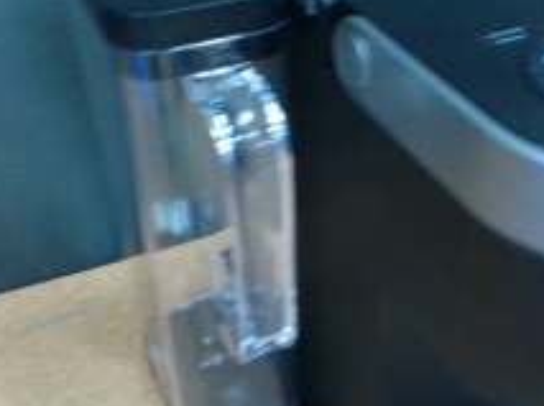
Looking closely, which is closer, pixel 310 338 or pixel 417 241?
pixel 417 241

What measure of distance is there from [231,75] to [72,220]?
1.080ft

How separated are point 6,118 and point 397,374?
0.32 meters

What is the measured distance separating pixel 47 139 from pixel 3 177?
0.04 m

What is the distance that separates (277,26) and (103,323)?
1.106 feet

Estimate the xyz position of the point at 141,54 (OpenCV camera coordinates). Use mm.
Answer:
(-50, -57, 305)

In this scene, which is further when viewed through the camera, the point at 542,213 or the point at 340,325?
the point at 340,325

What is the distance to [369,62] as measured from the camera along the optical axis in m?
0.29

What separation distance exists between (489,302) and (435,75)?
0.08 metres

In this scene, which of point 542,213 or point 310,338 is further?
point 310,338

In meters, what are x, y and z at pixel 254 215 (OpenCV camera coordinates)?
(-0.007, 0.005, 0.320)

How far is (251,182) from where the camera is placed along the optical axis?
12.17 inches

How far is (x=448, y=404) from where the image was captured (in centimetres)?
41.7

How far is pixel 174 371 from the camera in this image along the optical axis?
441 millimetres

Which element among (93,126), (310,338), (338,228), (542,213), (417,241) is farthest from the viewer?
(93,126)

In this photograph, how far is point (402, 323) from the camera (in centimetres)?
35.9

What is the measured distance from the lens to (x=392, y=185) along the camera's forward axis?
29.8cm

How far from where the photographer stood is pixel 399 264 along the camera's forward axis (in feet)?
1.02

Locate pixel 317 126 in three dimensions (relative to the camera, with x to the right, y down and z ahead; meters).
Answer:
(0.020, -0.034, 0.345)

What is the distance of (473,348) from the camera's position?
27.7 centimetres

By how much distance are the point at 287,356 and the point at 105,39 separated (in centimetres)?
22.5

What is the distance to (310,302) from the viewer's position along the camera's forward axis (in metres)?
0.43

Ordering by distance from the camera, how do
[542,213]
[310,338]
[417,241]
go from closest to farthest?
[542,213]
[417,241]
[310,338]
